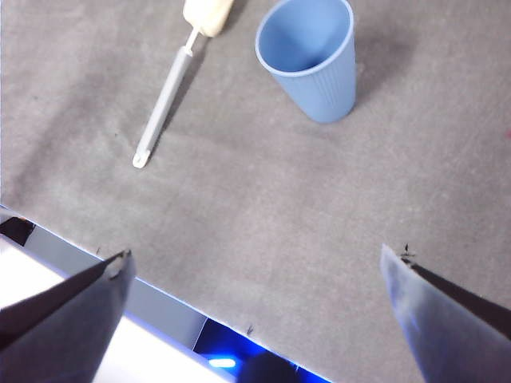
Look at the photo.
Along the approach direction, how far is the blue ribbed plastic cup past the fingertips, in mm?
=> 261 millimeters
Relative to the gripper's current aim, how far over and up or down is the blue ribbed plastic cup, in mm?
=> 42 millimeters right, then 82 millimeters up
